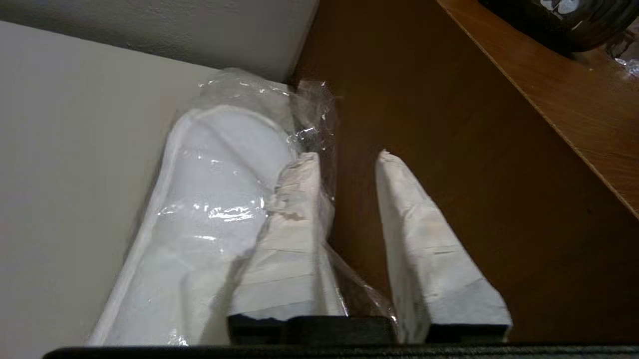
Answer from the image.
How far back from the lens is pixel <126, 253>?
A) 8.7 centimeters
B) 18.5 centimeters
B)
